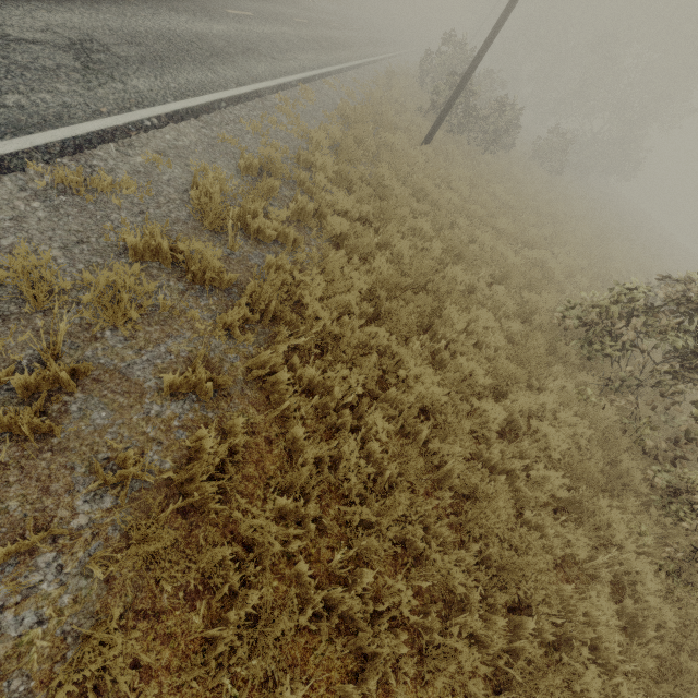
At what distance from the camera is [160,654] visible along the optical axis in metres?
2.37

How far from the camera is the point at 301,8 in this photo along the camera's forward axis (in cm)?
2219

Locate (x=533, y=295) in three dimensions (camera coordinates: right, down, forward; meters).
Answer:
(4.28, -1.25, 8.09)

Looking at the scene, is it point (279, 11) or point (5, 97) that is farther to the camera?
point (279, 11)

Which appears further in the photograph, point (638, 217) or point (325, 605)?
point (638, 217)

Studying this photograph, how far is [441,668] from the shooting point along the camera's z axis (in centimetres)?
283

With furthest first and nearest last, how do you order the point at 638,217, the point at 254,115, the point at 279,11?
1. the point at 638,217
2. the point at 279,11
3. the point at 254,115

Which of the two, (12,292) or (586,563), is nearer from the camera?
(12,292)

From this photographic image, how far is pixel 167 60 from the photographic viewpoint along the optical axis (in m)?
7.67

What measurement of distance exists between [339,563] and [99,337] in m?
3.14

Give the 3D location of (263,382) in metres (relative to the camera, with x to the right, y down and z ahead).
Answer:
(-0.99, 0.39, 4.05)

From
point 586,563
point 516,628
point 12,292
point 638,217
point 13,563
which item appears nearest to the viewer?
point 13,563

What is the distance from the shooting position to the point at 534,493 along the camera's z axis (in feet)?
14.6

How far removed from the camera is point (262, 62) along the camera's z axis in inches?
428

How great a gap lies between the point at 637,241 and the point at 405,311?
1103 inches

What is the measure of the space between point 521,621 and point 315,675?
218 centimetres

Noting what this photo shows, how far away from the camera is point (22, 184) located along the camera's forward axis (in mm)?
4066

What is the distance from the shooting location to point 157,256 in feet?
13.9

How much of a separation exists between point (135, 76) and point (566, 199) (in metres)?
22.4

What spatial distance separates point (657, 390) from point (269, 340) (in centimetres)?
867

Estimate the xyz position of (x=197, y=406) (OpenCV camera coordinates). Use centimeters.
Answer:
(-148, 56, 343)

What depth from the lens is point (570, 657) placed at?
3543mm

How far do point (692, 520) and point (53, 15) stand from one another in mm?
13798
